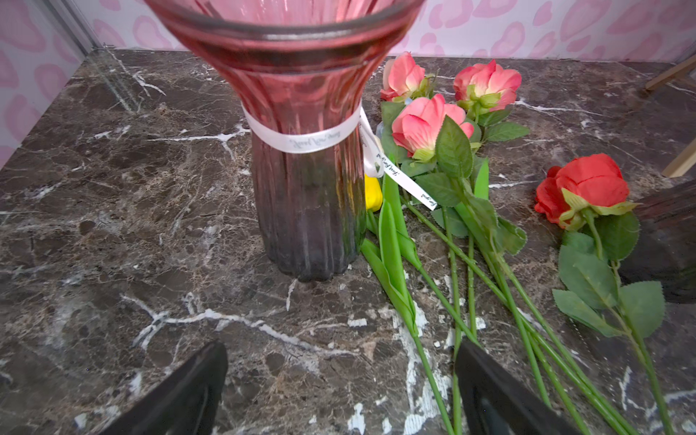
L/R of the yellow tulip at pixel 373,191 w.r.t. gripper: Right
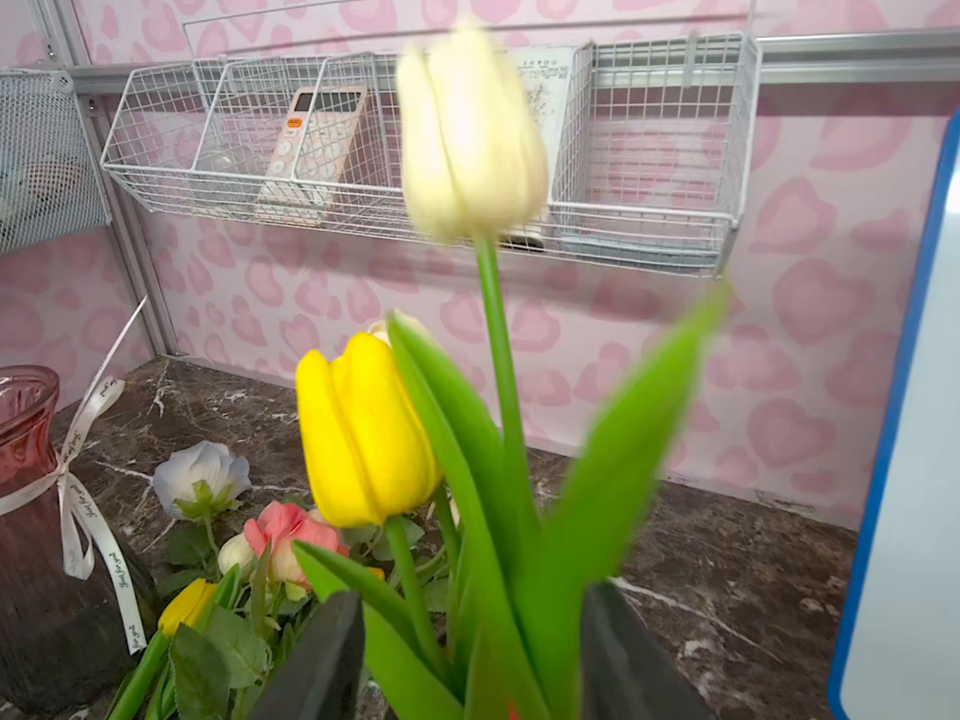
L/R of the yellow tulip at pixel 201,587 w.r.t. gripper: Left
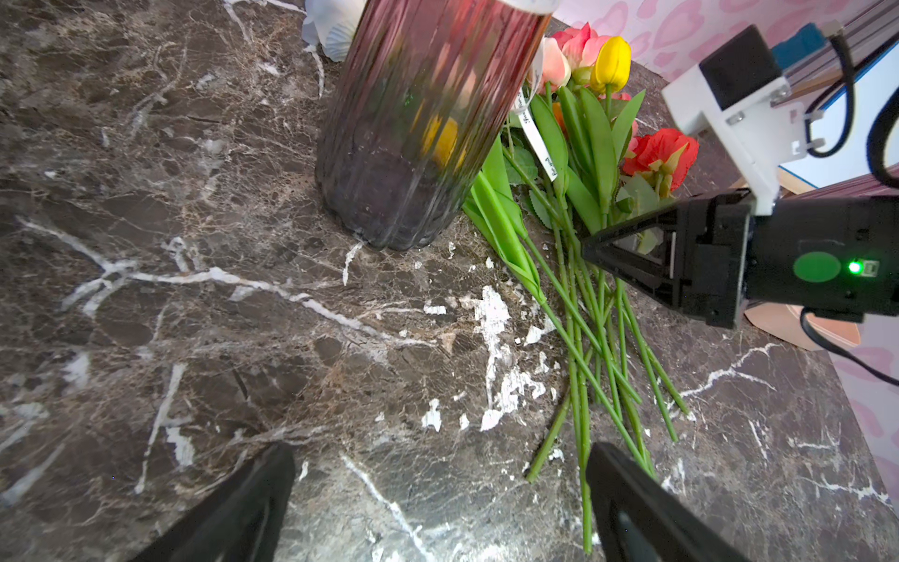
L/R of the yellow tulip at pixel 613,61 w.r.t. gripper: Right
